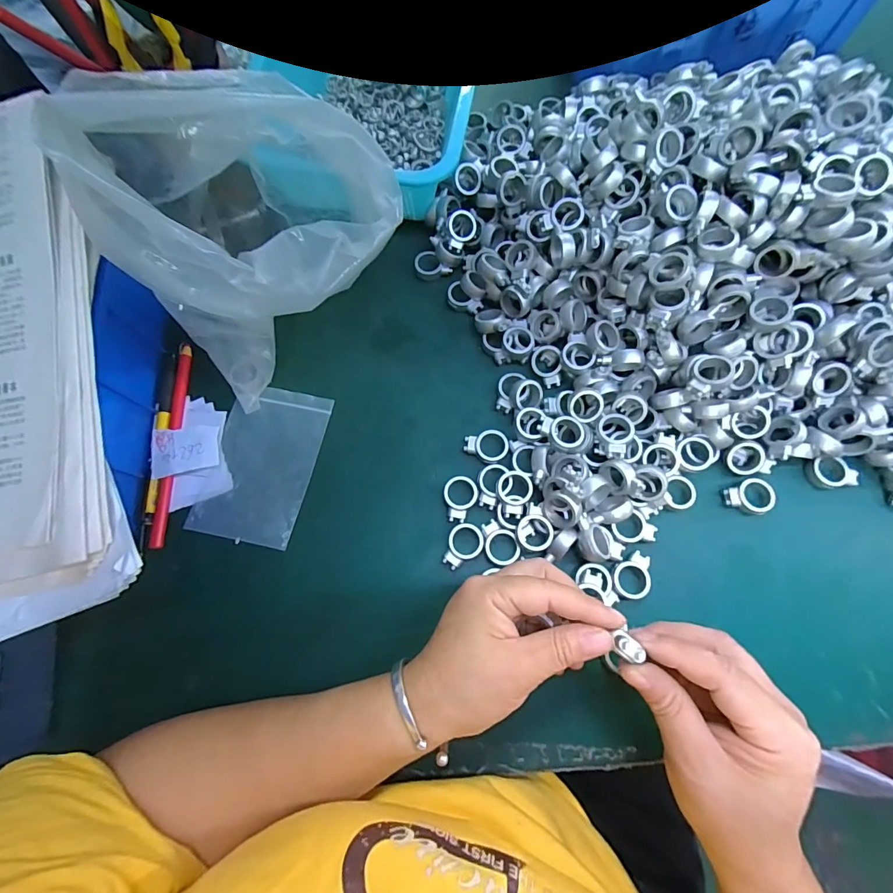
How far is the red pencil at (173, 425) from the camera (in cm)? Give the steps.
Edge pixels: (186, 343), (155, 550)
Real span parallel to the image plane ≈ 16.6 cm
Span in pixels = √((186 − 155)² + (550 − 343)²) = 209 px
Focal length ≈ 430 px
Distance = focal length × real span / span in pixels = 430 × 16.6 / 209 = 34.2 cm
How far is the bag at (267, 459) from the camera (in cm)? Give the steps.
Edge pixels: (288, 391), (235, 543)
Real span parallel to the image plane ≈ 12.7 cm
Span in pixels = √((288 − 235)² + (543 − 391)²) = 161 px
Distance = focal length × real span / span in pixels = 430 × 12.7 / 161 = 33.9 cm
